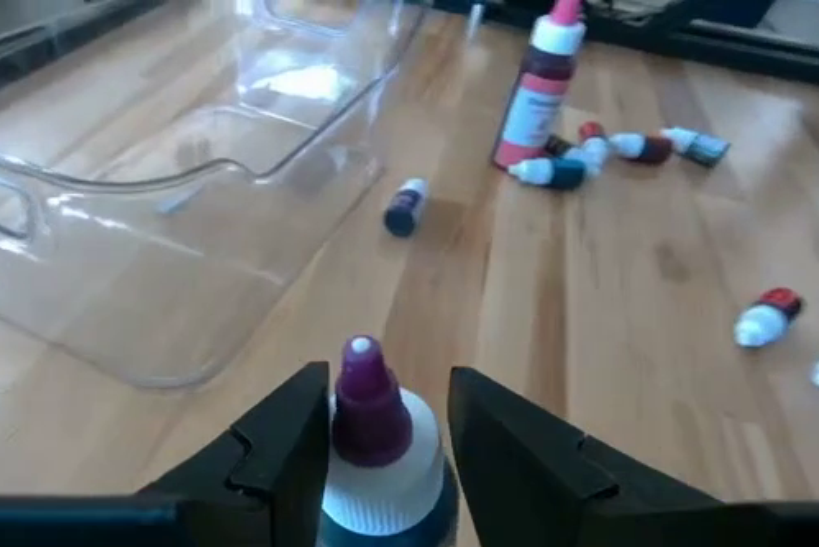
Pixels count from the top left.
If a lamp at the camera lit two equally pale objects, which would get less light, the red-labelled bottle at (549, 64) or the purple-capped bottle at (391, 493)? the red-labelled bottle
Suppose the picture is rotated 360 degrees. Which side of the gripper would the red-labelled bottle at (549, 64) then be on, left or right? right
If the white cap at (760, 327) were pushed toward the left edge of the photo, would it get horizontally farther from the red-labelled bottle at (549, 64)? no
Would shifting the gripper to the left, as the camera sees it, shrink its sideways misalignment with the white cap at (760, 327)? no
If the image were displayed upside down on a monitor, which of the red-labelled bottle at (549, 64) or the white cap at (760, 327) would a viewer see further up the screen? the white cap
With pixel rows counted downward from the top edge, which has the larger row number, the red-labelled bottle at (549, 64) or the white cap at (760, 327)? the white cap
